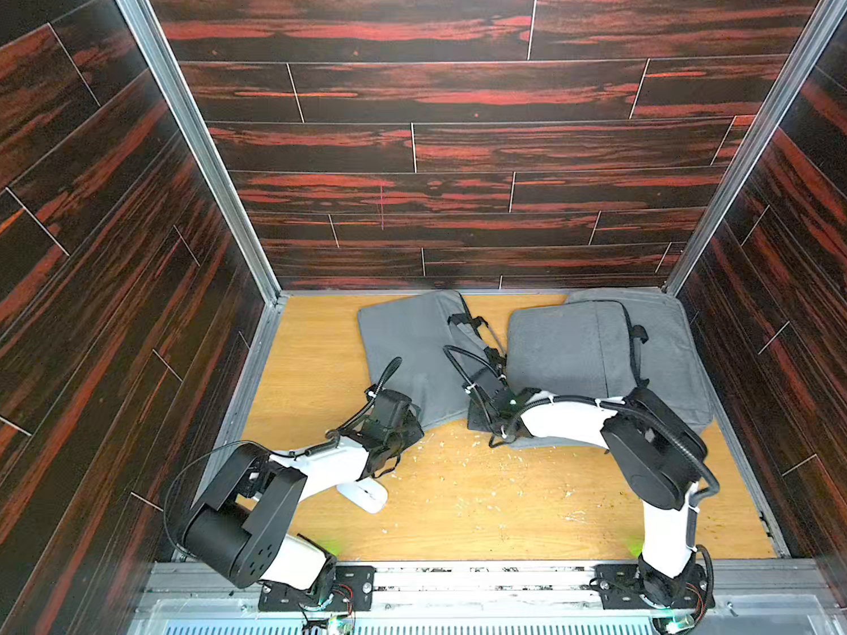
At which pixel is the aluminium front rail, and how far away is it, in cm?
(417, 599), 74.1 cm
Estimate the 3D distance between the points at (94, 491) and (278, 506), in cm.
42.2
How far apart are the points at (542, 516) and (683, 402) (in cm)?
39.7
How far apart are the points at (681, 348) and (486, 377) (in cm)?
55.4
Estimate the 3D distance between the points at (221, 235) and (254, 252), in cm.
10.5
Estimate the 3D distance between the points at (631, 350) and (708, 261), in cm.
37.8
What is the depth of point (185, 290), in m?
0.86
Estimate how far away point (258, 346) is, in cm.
115.9
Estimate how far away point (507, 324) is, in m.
1.13
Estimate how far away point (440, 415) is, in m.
0.94
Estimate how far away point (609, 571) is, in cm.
76.1
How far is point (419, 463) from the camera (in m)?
0.90
